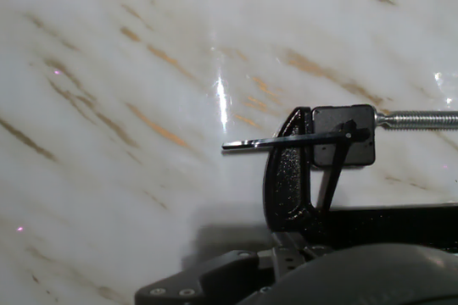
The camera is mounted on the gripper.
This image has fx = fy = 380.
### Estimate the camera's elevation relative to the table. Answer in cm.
roughly 36.6 centimeters

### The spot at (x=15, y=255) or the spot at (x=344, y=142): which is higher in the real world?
the spot at (x=344, y=142)

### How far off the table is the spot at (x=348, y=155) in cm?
roughly 2.8 centimeters

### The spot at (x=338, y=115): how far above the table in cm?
roughly 2.9 centimeters

